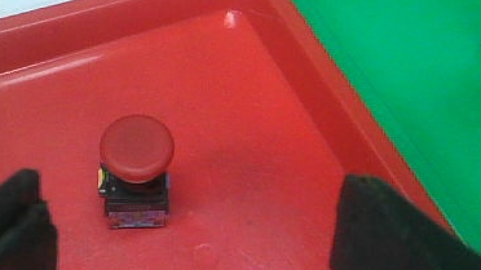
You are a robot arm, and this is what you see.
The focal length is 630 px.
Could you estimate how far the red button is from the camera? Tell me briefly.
From the viewpoint of this photo, the red button is 32 cm away.
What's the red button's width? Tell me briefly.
From the image, the width of the red button is estimated at 4 cm.
